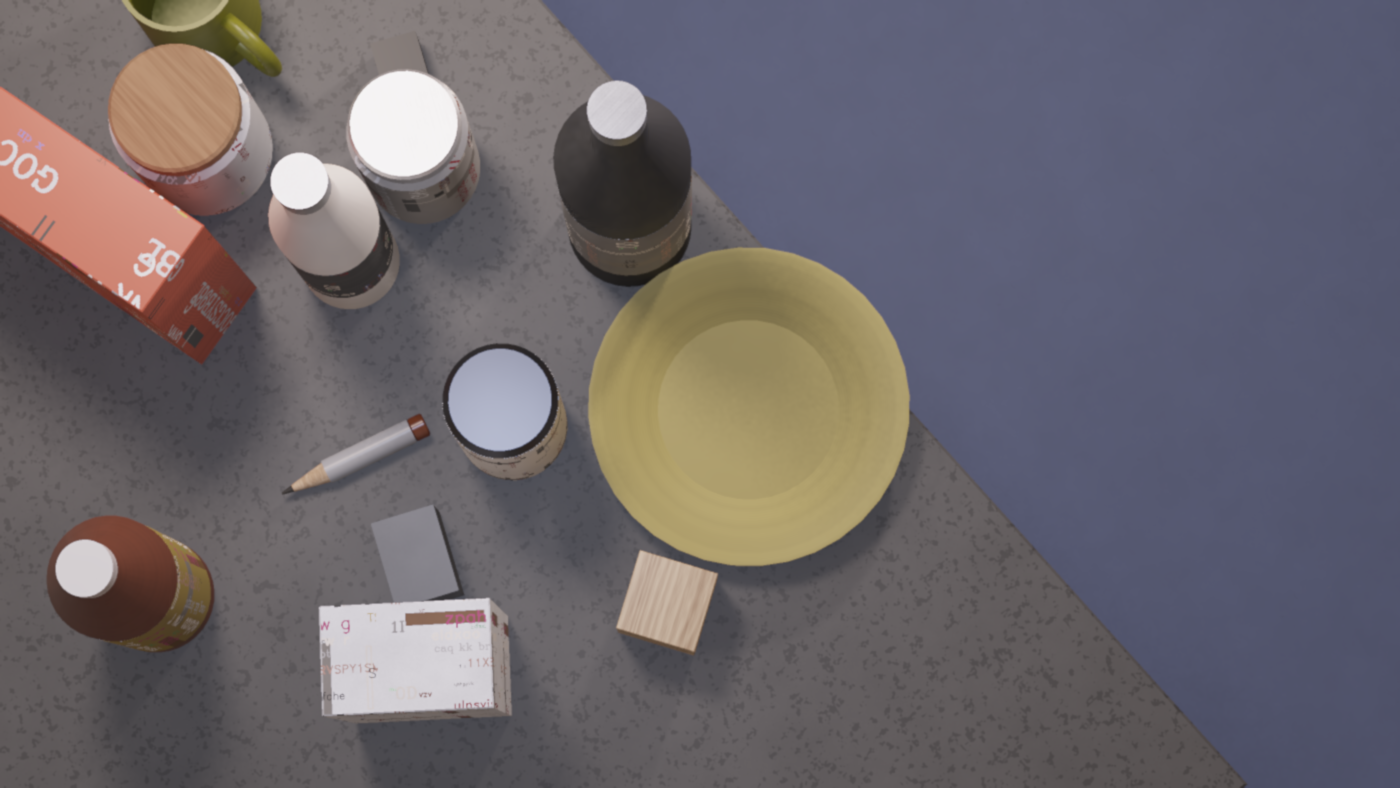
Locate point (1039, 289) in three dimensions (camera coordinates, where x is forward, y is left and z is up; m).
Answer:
(2.525, -0.299, 0.092)

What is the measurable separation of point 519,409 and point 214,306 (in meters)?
0.205

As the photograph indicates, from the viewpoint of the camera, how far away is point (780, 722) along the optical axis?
1.718 meters

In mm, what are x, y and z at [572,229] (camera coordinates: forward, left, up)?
(1656, 74, 95)

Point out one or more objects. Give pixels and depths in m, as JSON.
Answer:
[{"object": "box", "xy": [415, 661], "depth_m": 1.565}, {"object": "bottle", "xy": [129, 585], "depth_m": 1.551}]

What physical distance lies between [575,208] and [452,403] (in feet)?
0.453

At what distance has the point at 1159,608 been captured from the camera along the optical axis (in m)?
2.487

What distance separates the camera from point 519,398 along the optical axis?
5.319 ft

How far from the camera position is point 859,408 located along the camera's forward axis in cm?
173.5

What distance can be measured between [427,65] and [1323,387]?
1048mm

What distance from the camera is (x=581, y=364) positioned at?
1.748 metres

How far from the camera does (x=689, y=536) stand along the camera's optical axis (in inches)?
67.49

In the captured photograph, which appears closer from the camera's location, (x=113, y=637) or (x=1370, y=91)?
(x=113, y=637)

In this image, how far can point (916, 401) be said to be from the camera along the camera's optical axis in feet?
8.239

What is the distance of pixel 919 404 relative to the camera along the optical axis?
8.237 ft

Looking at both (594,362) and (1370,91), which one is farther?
(1370,91)

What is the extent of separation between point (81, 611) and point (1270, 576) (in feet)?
4.103

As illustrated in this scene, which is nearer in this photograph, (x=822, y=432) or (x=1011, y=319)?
(x=822, y=432)
